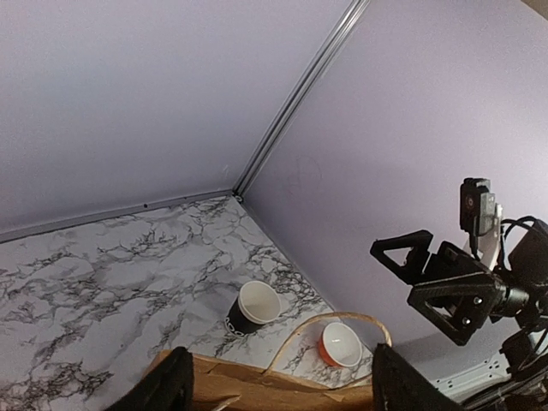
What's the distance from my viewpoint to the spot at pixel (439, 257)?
11.9 inches
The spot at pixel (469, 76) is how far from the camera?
20.3 inches
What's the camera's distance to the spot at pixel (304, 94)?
30.3 inches
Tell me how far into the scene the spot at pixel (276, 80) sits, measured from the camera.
27.3 inches
